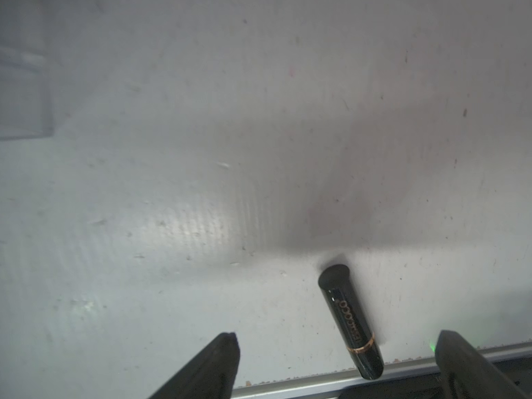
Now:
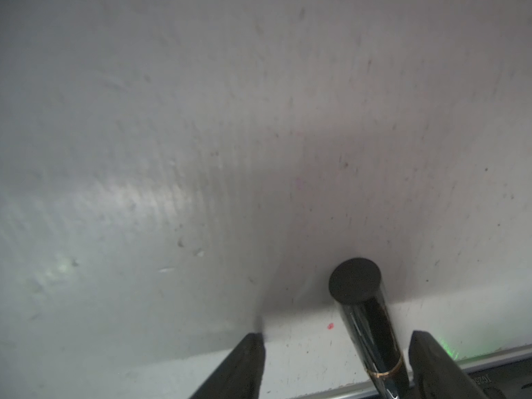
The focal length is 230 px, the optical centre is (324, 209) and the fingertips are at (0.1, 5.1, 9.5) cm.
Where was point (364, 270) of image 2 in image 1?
[338, 273]
